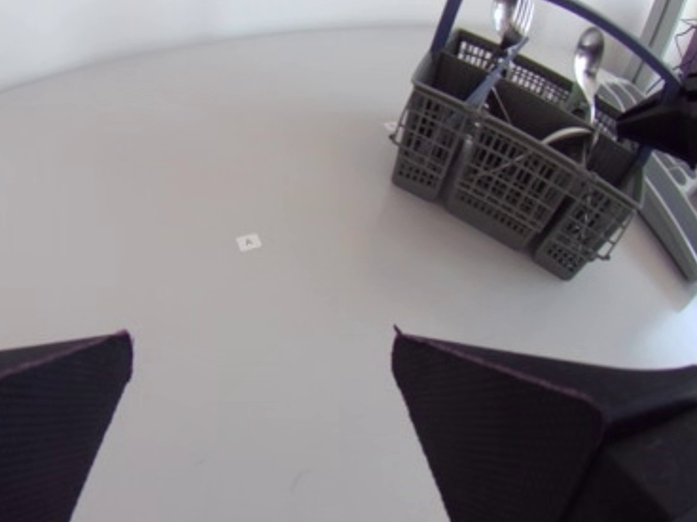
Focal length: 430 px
Comparing the point at (88,297) with the point at (116,46), the nearer to the camera is the point at (88,297).
Comparing the point at (233,57) with the point at (235,318), the nearer to the camera is the point at (235,318).
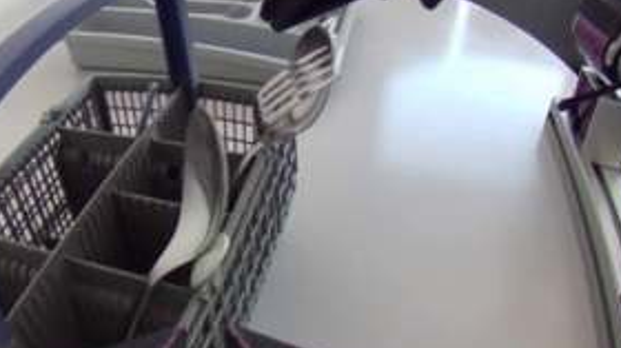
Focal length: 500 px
Comparing the point at (331,32) with the point at (327,271), the nearer to the camera is the point at (327,271).
Comparing the point at (482,43) with the point at (355,227), the nearer to the camera is the point at (355,227).
